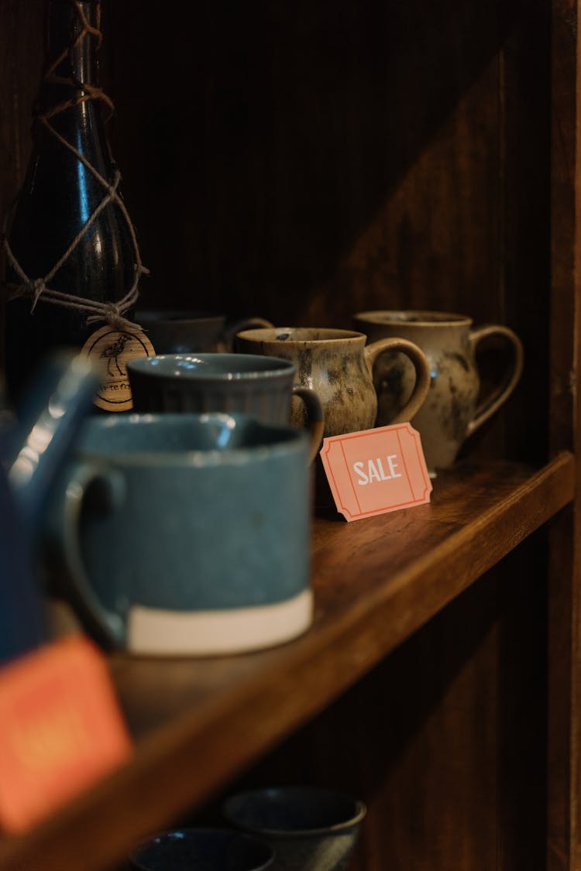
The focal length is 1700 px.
the depth at the glazed stoneware mug located at (186, 534)? Answer in a sentence.

The distance from the camera to the glazed stoneware mug located at (186, 534) comes out to 65.2 cm.

how much further is the speckled ceramic mug located at (338, 372) than the mug rim located at (193, 454) from the cam
Answer in a sentence.

Compared with the mug rim located at (193, 454), the speckled ceramic mug located at (338, 372) is farther from the lens by 28.4 cm.

How far would I have to move to get from the point at (269, 21) to the orange paper tag located at (376, 471) in a straight line? Answer in a sentence.

The direct distance between the point at (269, 21) and the orange paper tag located at (376, 471) works out to 41.8 cm.

how far away is the point at (509, 225) from the camera in this shot
Answer in a sentence.

The point at (509, 225) has a depth from the camera of 115.9 cm.

Which is the more faraway one, the mug handle located at (71, 548) or the orange paper tag located at (376, 471)? Answer in a sentence.

Depth comparison of the mug handle located at (71, 548) and the orange paper tag located at (376, 471): the farther is the orange paper tag.

What depth would a depth sensor at the camera report for the point at (269, 21)? Answer in a sentence.

The scene depth at the point at (269, 21) is 121.0 cm.

Which of these two is further from the camera: the point at (241, 404), the point at (450, 305)? Answer in a sentence.

Seen from the camera, of the point at (241, 404) and the point at (450, 305) the further one is the point at (450, 305).

Not the pixel distance, the real one: how far is the speckled ceramic mug located at (338, 372) from the mug rim located at (193, 454)? Answer in a sentence.

The distance separating the speckled ceramic mug located at (338, 372) and the mug rim located at (193, 454) is roughly 29.4 cm.

